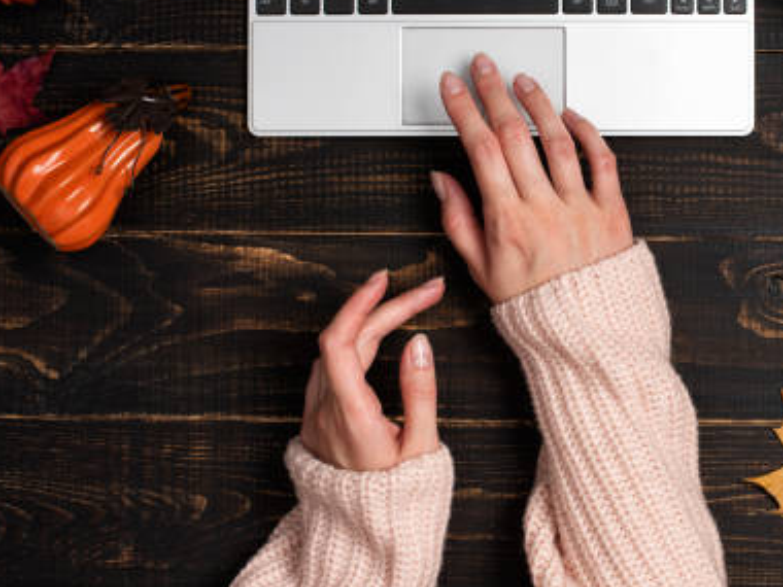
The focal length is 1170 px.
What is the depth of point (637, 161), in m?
0.687
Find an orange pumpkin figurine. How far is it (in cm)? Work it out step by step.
Location: (87, 161)
Endpoints: (21, 215), (184, 85)
Span in pixels = sqrt((184 - 21)**2 + (215 - 85)**2) = 208 px
Physical span ~ 11.6 cm
Distance = focal length * physical span / span in pixels = 1170 * 11.6 / 208 = 65.2 cm
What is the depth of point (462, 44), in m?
0.669
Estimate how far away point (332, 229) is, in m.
0.696
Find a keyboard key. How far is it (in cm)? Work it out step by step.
Location: (474, 1)
Endpoints: (392, 1), (557, 1)
Span in pixels = 557 - 392 = 165 px
Physical span ~ 9.4 cm
Distance = focal length * physical span / span in pixels = 1170 * 9.4 / 165 = 66.7 cm
